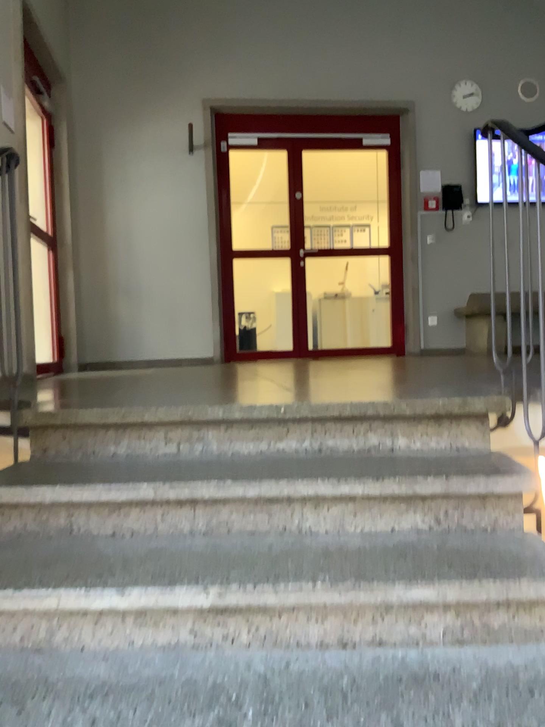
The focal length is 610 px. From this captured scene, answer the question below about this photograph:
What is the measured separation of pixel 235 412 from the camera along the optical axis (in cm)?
200

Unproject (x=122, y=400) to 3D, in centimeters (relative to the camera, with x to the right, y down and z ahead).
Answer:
(-55, 16, 223)

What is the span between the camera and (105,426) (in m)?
2.08

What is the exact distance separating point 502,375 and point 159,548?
4.23ft

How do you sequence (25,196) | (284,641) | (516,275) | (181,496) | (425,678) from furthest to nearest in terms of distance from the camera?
1. (25,196)
2. (516,275)
3. (181,496)
4. (284,641)
5. (425,678)

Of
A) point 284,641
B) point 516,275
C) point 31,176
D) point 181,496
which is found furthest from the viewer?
point 31,176

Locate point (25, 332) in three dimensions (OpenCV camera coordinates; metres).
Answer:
(-0.90, -0.09, 2.24)

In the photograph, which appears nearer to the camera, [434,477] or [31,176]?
[434,477]

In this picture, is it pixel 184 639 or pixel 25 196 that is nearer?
pixel 184 639

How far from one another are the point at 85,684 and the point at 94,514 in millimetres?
546

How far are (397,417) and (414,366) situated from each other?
0.58 metres

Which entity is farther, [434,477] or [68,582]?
[434,477]

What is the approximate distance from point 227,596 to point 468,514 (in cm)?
71

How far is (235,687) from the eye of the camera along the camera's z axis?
1.24 metres

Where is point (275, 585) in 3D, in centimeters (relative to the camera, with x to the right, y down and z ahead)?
(1, 54, 143)

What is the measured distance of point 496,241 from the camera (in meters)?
1.99

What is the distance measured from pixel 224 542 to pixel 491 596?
671 millimetres

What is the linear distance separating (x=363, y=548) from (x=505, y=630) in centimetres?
37

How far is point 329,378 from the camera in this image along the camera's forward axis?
2.51 m

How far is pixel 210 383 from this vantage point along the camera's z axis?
8.97 ft

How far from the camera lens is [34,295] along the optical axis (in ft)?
7.50

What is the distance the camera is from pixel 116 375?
300 cm

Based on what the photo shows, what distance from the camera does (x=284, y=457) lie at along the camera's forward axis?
195cm
